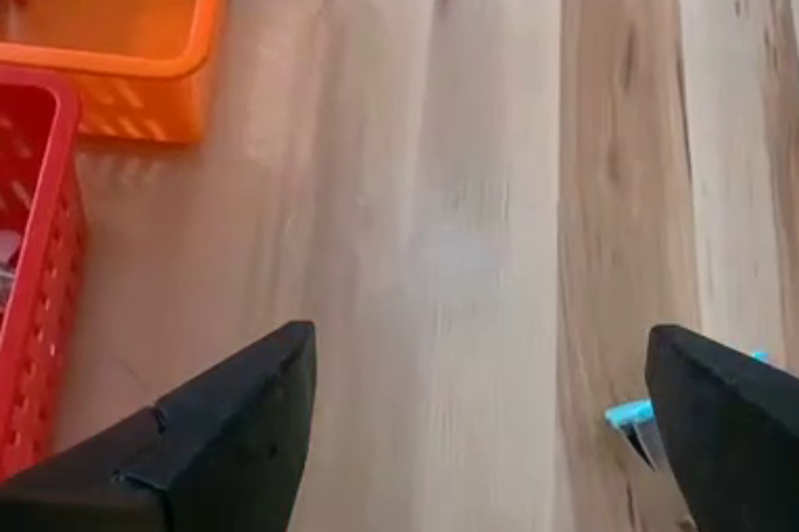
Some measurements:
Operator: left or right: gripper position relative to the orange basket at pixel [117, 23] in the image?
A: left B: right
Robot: B
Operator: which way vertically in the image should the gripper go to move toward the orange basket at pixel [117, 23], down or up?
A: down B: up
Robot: B
